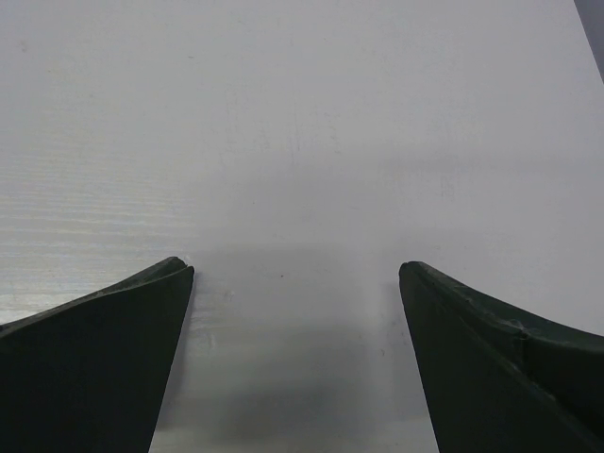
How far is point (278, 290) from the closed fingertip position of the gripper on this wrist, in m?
0.026

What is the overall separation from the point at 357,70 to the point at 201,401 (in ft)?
0.655

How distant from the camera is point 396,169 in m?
0.210

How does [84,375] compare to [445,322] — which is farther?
[445,322]

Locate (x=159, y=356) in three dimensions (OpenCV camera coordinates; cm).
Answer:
(-4.7, 4.0, 11.9)

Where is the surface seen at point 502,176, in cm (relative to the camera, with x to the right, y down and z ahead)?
(12.3, -3.6, 22.8)

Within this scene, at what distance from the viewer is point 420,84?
236mm

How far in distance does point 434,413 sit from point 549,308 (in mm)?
136

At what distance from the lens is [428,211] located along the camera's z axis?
207 mm

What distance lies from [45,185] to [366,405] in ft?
0.567

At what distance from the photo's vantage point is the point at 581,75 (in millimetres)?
278

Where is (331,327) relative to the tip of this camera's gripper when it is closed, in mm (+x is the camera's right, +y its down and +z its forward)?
(16, 25, 24)

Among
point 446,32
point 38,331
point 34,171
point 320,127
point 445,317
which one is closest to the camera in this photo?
point 38,331

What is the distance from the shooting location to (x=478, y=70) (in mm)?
253

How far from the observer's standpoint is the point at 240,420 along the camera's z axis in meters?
0.151

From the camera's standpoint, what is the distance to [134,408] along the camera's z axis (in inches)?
4.01

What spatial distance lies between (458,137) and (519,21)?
140mm

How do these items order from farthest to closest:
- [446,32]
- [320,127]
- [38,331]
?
[446,32] > [320,127] > [38,331]

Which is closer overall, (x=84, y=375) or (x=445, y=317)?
(x=84, y=375)

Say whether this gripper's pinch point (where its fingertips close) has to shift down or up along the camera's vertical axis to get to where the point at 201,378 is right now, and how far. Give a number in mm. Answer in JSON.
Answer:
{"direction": "down", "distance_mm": 41}

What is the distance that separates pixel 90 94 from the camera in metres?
0.179

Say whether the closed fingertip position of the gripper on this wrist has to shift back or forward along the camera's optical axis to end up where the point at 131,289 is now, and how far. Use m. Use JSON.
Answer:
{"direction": "back", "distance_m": 0.042}

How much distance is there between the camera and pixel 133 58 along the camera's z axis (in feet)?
0.629

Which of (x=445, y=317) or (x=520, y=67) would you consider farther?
(x=520, y=67)

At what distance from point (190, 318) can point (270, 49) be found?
158 millimetres

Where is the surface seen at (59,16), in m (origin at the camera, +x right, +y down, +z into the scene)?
(-0.128, -0.115, 0.189)

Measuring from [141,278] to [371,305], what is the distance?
0.351 ft
